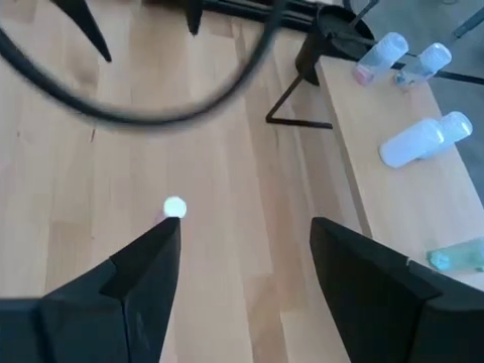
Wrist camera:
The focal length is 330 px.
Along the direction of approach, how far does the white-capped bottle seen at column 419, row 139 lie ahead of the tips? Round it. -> 25 cm forward.
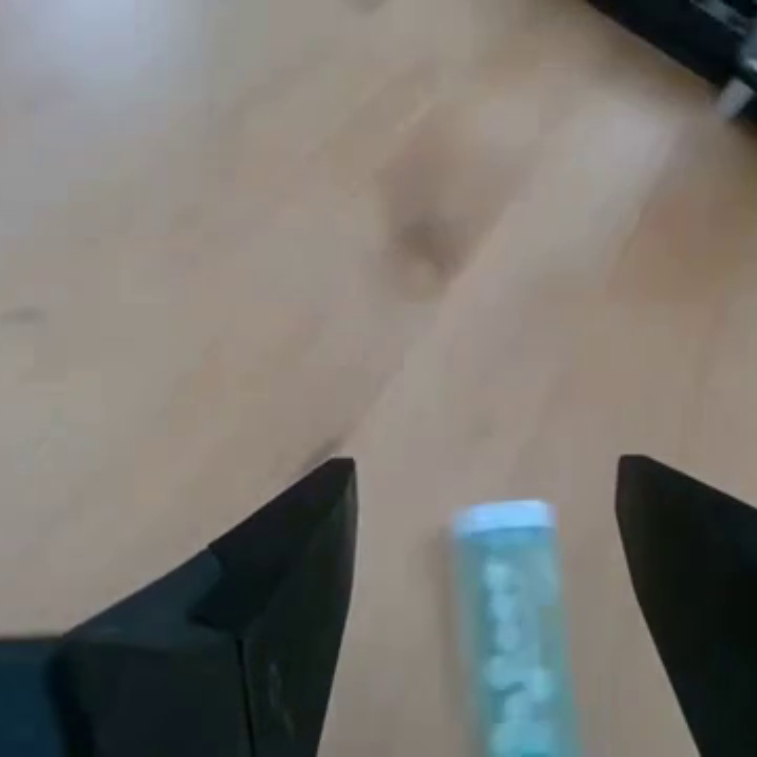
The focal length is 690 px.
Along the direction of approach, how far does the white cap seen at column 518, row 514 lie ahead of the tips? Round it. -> 7 cm forward.
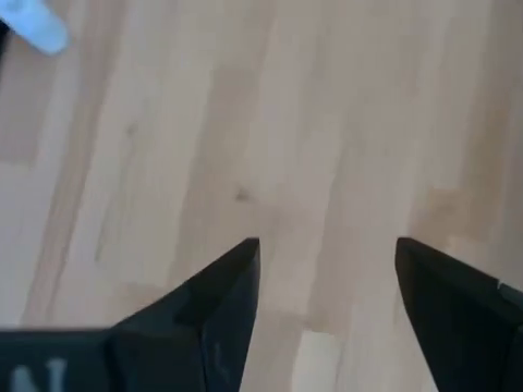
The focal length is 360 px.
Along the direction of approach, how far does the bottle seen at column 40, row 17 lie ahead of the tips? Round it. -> 22 cm forward.
